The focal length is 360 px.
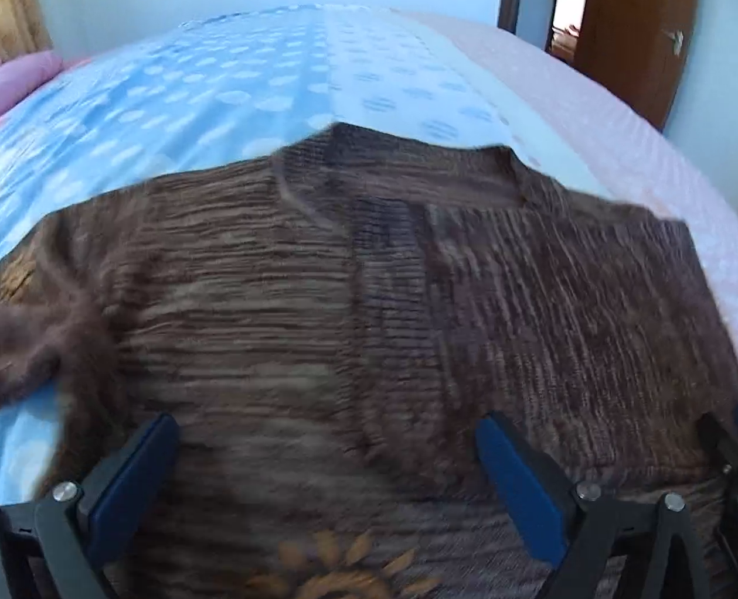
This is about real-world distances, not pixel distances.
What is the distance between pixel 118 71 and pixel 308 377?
662 mm

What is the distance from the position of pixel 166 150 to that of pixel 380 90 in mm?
199

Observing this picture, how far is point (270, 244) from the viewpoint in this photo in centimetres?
15.3

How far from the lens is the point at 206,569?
0.077m

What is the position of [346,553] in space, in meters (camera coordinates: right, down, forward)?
(-0.004, 0.075, 0.087)

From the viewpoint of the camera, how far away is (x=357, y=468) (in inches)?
4.08

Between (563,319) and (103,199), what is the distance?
26.9 centimetres

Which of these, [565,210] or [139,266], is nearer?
[139,266]

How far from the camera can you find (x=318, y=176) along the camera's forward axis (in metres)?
0.190

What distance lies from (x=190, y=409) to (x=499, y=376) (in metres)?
0.112

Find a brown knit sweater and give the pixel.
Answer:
(275, 293)

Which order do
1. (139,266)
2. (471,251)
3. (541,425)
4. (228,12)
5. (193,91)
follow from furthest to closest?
(228,12)
(193,91)
(471,251)
(139,266)
(541,425)

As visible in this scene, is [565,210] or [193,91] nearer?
[565,210]

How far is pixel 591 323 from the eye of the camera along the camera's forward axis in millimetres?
145

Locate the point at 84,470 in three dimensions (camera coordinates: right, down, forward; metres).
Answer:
(-0.097, 0.060, 0.085)

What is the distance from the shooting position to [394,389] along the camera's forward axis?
0.392 ft

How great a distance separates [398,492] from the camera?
0.329ft

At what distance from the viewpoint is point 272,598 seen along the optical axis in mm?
75
